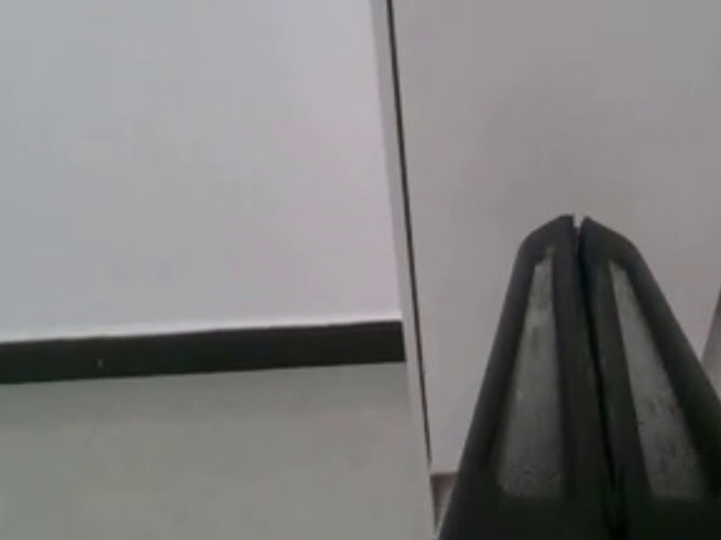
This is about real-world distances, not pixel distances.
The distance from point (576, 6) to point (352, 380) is 668 mm.
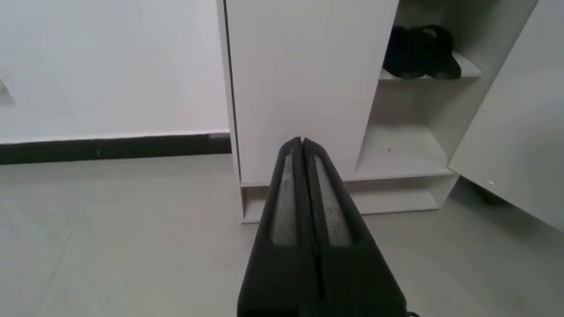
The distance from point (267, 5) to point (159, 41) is 382 mm.
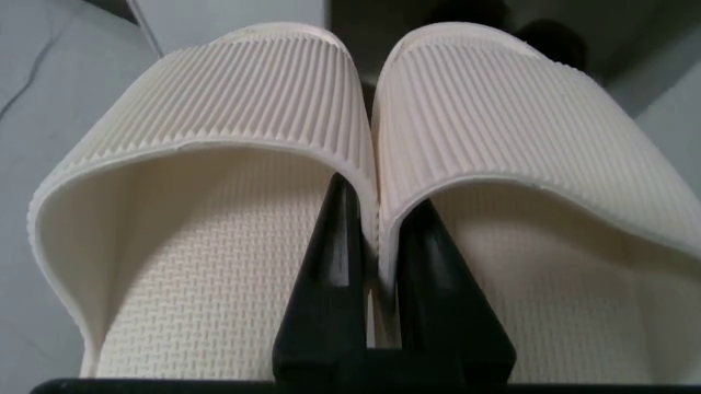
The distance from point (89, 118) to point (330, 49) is 922 mm.
